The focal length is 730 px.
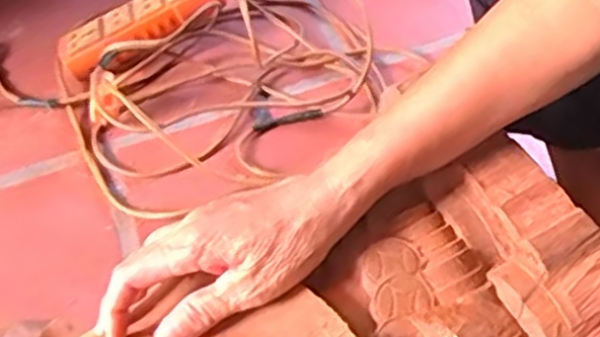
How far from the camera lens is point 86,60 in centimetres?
85.3

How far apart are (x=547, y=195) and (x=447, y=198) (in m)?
0.061

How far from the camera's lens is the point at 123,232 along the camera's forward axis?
0.733m

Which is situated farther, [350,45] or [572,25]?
[350,45]

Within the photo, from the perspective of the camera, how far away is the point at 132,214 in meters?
0.736

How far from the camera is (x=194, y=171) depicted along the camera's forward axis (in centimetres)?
77.0

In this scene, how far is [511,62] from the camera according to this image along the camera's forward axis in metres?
0.397

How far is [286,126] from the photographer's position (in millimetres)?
794

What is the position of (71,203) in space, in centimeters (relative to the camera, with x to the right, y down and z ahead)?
(-22.2, 3.3, 77.1)

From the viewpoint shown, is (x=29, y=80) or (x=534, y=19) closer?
(x=534, y=19)

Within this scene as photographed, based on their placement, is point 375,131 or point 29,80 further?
point 29,80

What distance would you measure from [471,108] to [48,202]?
50.8 cm

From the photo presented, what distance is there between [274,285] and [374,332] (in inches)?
2.40

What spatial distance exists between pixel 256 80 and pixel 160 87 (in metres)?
0.107

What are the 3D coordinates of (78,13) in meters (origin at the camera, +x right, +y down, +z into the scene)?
(-0.289, -0.207, 1.015)

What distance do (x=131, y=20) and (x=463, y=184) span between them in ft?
1.712

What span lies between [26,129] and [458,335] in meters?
0.601

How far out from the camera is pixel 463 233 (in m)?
0.434

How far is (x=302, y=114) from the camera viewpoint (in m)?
0.799

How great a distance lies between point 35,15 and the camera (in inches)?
39.04

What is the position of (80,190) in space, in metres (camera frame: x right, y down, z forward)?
(-0.216, 0.020, 0.780)

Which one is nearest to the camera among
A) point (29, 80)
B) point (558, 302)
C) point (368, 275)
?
point (558, 302)

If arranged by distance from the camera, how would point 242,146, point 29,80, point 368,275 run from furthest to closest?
point 29,80 > point 242,146 > point 368,275
